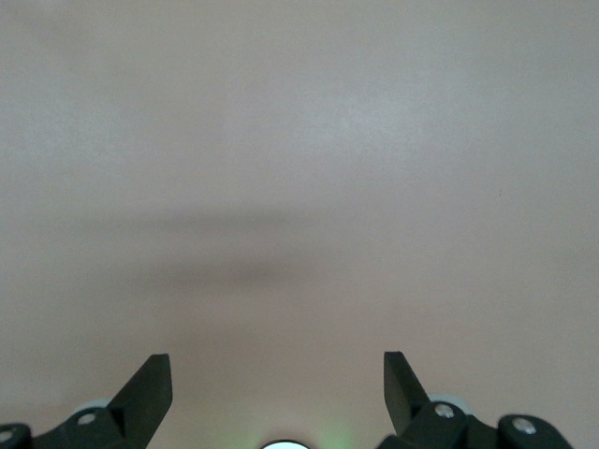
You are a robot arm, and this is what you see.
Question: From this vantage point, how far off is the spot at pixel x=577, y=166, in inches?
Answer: 23.7 in.

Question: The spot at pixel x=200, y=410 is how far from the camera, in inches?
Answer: 27.7 in.

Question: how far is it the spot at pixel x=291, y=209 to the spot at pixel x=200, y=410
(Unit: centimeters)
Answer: 43.6 cm.

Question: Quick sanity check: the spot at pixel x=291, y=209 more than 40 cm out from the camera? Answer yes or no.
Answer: Yes.

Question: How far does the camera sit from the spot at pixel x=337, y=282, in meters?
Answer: 0.650 m.

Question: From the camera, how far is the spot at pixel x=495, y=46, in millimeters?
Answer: 574 mm.

